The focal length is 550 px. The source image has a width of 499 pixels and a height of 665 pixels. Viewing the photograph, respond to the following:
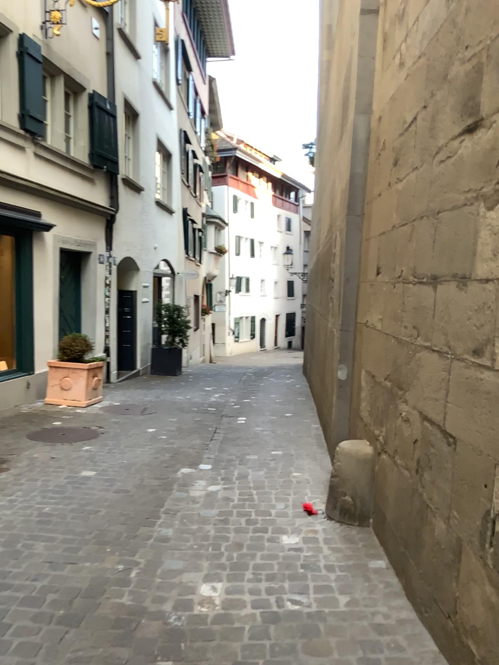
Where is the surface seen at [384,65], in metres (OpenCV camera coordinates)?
(0.92, -1.76, 3.73)

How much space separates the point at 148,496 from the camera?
370cm

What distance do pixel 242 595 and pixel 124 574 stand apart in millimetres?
586

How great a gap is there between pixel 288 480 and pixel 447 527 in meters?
2.12

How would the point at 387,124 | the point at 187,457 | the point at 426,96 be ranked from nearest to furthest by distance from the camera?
the point at 426,96
the point at 387,124
the point at 187,457

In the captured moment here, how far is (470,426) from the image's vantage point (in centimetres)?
194

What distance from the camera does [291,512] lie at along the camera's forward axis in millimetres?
3486

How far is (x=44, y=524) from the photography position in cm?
317

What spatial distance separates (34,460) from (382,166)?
11.2ft

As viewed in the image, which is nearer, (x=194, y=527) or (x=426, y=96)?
(x=426, y=96)

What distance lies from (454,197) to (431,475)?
1.14 m

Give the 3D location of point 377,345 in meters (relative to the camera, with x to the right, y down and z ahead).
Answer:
(0.82, 0.13, 3.52)

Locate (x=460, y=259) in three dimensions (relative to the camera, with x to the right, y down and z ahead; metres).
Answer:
(0.80, -0.25, 2.08)

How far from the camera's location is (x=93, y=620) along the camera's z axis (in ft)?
7.38

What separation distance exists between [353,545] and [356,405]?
1.26 m

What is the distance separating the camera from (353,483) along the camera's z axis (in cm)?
339

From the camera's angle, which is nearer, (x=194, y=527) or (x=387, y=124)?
(x=194, y=527)

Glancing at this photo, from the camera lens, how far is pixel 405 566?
97.8 inches

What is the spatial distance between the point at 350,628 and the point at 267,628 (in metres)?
0.34

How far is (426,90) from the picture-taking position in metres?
2.66

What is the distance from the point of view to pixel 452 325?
2139 millimetres

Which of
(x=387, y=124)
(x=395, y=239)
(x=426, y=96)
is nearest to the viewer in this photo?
(x=426, y=96)
